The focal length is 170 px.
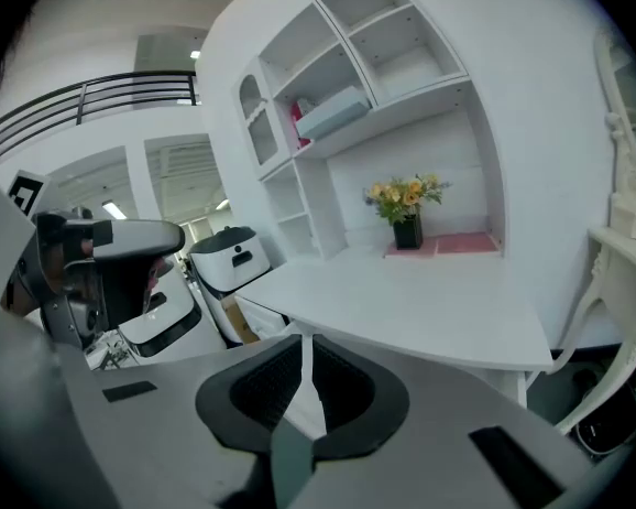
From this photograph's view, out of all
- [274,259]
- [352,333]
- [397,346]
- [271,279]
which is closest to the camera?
[397,346]

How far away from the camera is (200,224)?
15.043 ft

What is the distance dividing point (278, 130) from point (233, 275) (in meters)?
0.939

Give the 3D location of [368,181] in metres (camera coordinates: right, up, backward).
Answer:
(0.245, 0.355, -0.753)

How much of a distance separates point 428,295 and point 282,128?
83.9 cm

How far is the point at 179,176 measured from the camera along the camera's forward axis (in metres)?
2.180

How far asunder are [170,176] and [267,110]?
2.624m

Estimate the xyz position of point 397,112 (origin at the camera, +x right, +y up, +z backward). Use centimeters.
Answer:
(27.5, 48.0, -43.3)

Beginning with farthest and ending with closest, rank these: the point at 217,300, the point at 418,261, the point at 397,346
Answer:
the point at 217,300 > the point at 418,261 > the point at 397,346

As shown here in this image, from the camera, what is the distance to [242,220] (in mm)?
1663

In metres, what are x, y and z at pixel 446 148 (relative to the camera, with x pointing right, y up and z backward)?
(0.505, 0.413, -0.492)

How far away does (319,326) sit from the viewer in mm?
396

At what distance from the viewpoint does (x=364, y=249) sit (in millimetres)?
800

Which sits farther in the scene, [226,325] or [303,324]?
[226,325]

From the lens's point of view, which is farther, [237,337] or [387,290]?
[237,337]

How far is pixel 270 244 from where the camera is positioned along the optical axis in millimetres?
1486

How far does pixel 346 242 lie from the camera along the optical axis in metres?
0.944

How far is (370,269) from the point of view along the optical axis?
586mm

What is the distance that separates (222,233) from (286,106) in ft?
2.928

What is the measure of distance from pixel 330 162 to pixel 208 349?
1.396m

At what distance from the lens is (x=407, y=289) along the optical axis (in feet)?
1.340

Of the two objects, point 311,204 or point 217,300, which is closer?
point 311,204

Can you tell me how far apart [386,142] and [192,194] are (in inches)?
164.52
